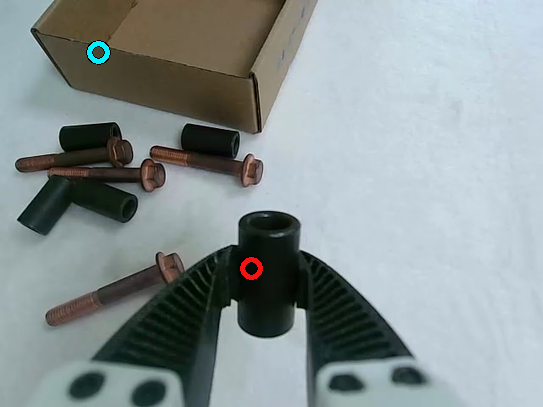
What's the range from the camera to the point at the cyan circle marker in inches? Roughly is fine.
The camera is 9 in from the point at the cyan circle marker.
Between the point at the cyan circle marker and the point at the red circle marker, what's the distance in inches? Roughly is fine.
Around 7 in, point to point.
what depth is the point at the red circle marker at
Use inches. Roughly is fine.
Roughly 5 in.
